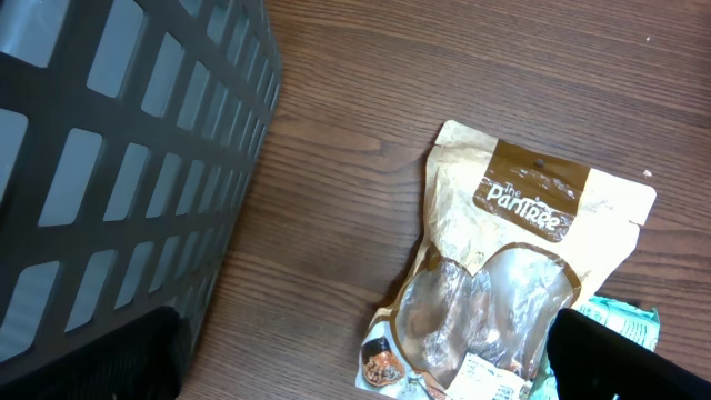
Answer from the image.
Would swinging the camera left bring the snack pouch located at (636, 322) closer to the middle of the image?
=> no
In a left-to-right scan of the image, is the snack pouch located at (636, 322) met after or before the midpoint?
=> after
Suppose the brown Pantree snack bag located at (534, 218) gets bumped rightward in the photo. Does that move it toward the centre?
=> no
